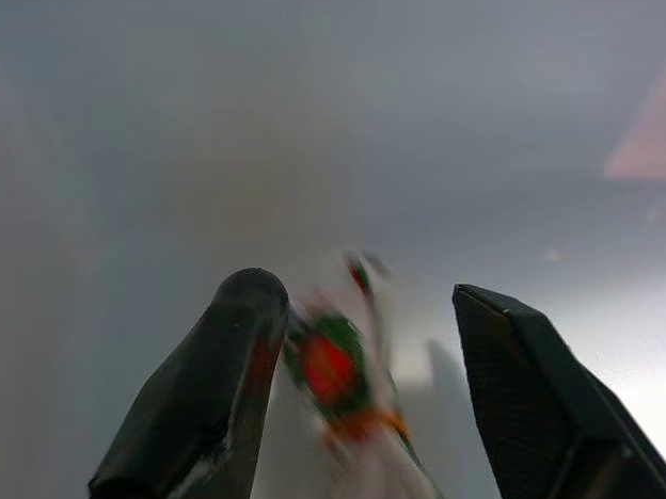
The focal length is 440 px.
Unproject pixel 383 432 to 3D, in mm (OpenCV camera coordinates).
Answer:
(12, 44, 105)

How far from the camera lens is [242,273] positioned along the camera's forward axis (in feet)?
0.323

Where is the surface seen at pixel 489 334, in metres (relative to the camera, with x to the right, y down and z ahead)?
(0.030, 0.016, 0.082)

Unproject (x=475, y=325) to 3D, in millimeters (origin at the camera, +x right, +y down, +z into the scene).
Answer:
(29, 16, 89)

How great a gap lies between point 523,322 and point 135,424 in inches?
2.50

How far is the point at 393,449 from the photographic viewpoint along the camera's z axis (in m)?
0.103

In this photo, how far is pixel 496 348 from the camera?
0.079m

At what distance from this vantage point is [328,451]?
0.105 meters

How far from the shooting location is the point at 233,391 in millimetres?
61

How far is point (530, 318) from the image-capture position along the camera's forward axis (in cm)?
7.6

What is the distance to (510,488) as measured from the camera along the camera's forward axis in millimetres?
74

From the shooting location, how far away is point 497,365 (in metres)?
0.078

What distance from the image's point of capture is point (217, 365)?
0.064 metres
